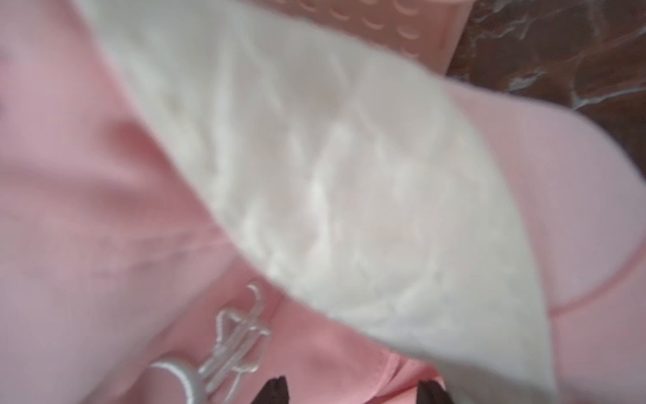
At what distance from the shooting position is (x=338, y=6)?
0.121 meters

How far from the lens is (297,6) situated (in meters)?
0.135

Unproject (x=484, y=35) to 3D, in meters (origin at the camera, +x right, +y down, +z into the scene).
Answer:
(0.089, -0.083, 0.160)

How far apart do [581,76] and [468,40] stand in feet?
0.195

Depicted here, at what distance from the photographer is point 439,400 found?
0.074m

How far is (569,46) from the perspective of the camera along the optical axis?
0.482 ft

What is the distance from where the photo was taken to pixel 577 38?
0.146 meters

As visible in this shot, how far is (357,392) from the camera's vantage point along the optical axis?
5.28 inches

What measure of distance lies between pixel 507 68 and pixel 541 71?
1.7 cm

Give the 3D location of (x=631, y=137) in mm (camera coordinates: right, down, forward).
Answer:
(152, -29, 135)

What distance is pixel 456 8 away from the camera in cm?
9.2

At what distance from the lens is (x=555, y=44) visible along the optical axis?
0.149 meters

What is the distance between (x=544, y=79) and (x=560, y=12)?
0.107 feet

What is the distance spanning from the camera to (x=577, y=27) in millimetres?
146

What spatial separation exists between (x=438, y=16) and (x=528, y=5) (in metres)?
0.100

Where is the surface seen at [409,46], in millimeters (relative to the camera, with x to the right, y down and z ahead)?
(37, -61, 127)
